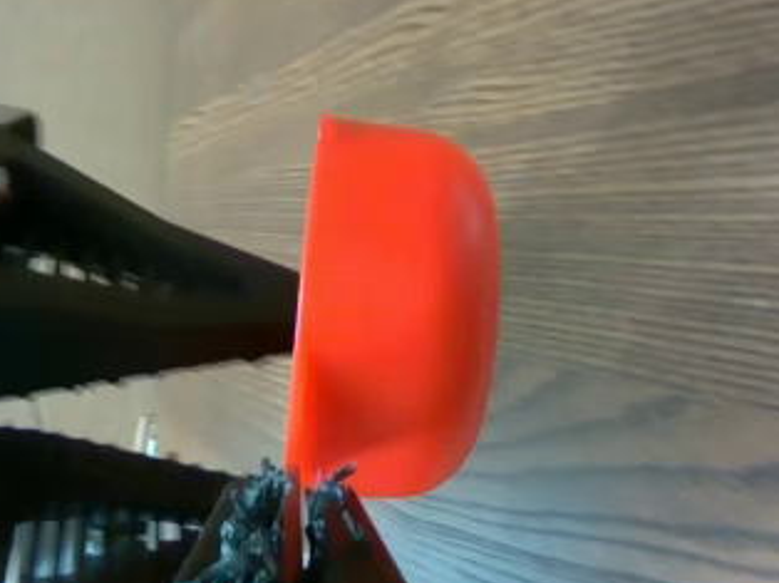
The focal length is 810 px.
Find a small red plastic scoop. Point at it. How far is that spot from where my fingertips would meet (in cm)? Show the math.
Where the fingertips would meet: pixel (309, 525), depth ≈ 9.5 cm
Small red plastic scoop: pixel (398, 328), depth ≈ 11.2 cm
Forward = object depth - fingertip depth = 11.2 - 9.5 = 1.7 cm
Right of the fingertips ≈ 1.2 cm
Down from the fingertips ≈ -2.1 cm
Total distance = sqrt(forward^2 + right^2 + down^2) = sqrt(1.7^2 + 1.2^2 + (-2.1)^2) = 3.0 cm
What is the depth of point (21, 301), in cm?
10.1
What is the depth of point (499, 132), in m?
0.320
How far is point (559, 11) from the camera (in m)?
0.292
